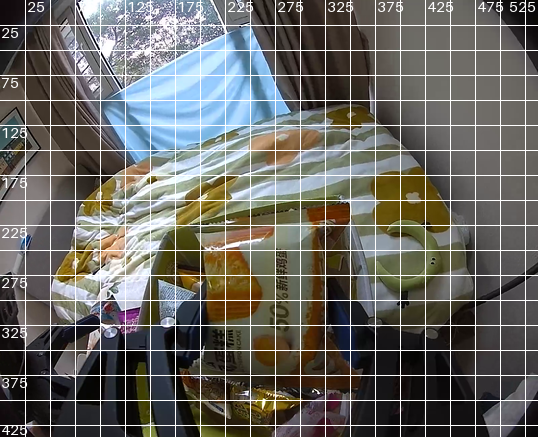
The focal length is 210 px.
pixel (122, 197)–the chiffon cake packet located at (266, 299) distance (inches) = 50
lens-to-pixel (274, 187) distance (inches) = 26
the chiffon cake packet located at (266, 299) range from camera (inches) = 3
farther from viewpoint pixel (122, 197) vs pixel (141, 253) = pixel (122, 197)
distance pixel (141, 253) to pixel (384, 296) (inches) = 33
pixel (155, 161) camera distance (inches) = 43
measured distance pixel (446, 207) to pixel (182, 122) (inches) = 59
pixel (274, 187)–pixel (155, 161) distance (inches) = 35
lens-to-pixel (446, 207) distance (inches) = 17
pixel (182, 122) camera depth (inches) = 47
